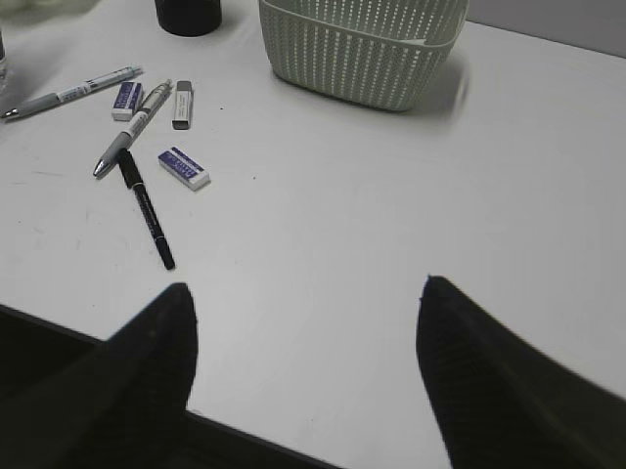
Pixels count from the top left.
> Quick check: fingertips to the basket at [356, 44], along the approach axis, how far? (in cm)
37.7
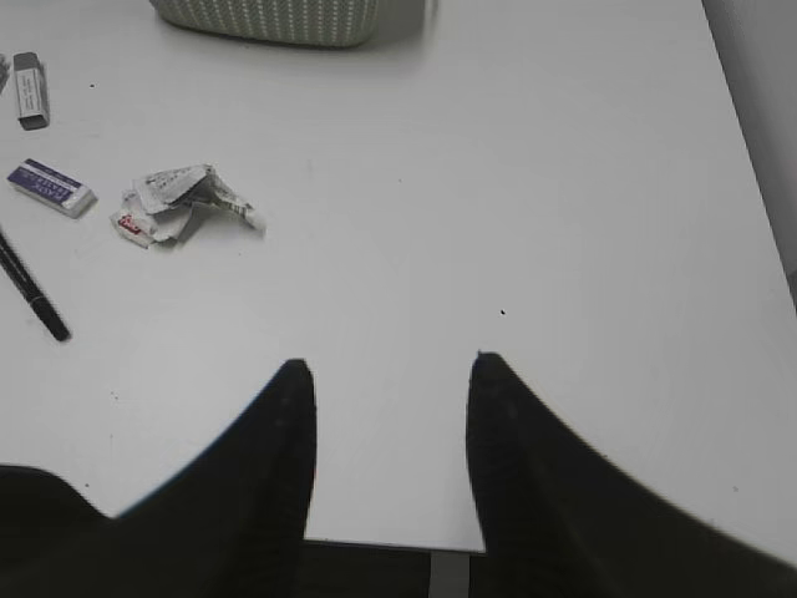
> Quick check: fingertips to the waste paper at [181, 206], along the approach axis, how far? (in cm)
25.4
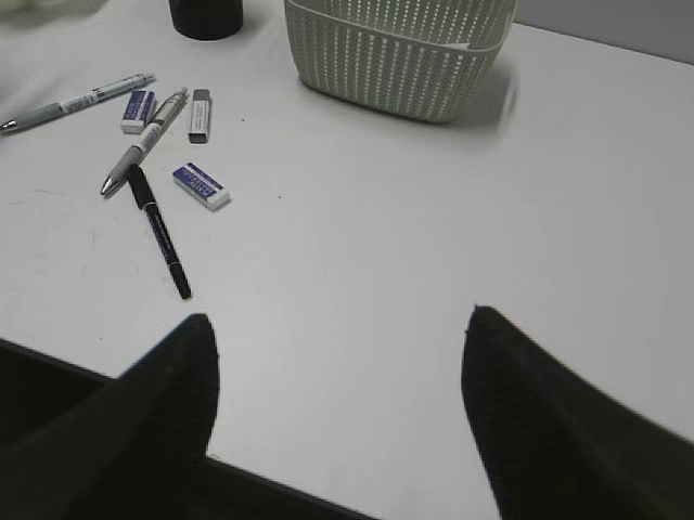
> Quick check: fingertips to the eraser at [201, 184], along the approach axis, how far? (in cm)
31.1
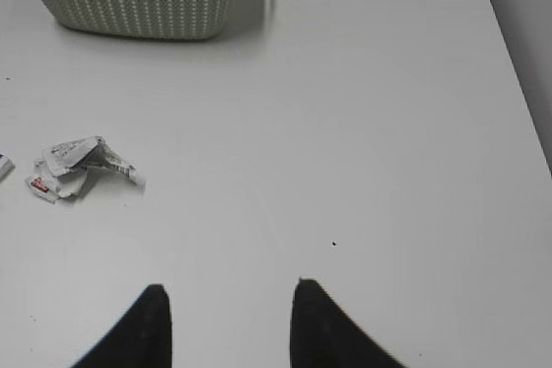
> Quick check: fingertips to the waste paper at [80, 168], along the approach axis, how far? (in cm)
25.5
